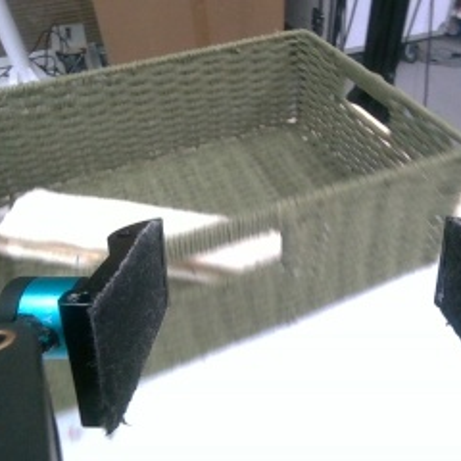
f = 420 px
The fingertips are twenty centimetres off the work surface.
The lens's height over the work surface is twenty-eight centimetres.
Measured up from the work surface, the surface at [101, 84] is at eleven centimetres.
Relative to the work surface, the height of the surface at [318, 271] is five centimetres.
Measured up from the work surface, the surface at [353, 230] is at eight centimetres.
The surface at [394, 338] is zero centimetres above the work surface.
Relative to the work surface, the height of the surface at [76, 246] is three centimetres.
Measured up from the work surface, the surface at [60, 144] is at six centimetres.
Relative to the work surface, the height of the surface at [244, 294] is five centimetres.
